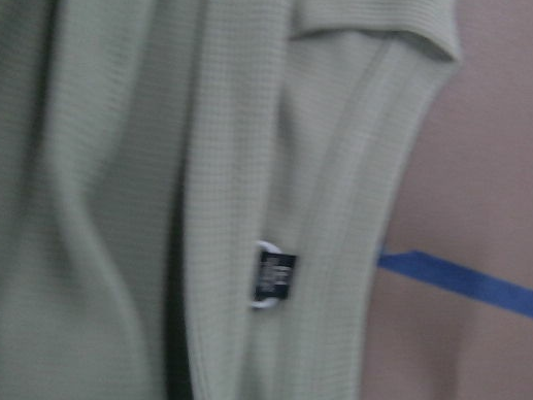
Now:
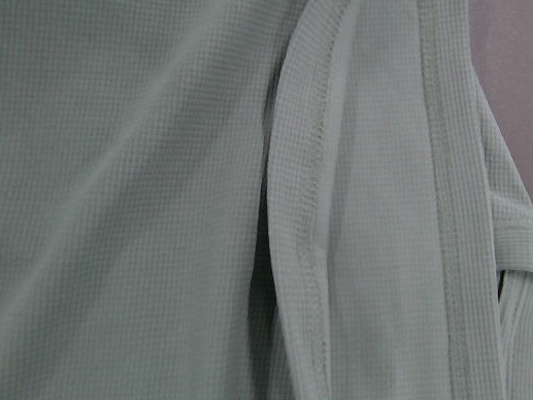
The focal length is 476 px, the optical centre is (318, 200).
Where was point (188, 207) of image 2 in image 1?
out of view
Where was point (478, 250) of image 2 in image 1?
out of view
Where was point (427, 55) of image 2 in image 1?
out of view
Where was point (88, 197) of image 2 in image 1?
out of view
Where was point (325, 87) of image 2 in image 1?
out of view
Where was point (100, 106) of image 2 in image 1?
out of view
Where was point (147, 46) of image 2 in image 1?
out of view
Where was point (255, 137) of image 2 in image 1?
out of view
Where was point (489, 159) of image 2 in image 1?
out of view
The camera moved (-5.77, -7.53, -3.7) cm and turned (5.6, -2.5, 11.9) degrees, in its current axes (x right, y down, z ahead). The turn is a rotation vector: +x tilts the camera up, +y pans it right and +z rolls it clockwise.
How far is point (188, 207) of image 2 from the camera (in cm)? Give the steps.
Same point in image 1: out of view, so can't triangulate
Estimated depth ~ 18.9 cm
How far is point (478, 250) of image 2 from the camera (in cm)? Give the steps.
Same point in image 1: out of view, so can't triangulate
Estimated depth ~ 19.7 cm
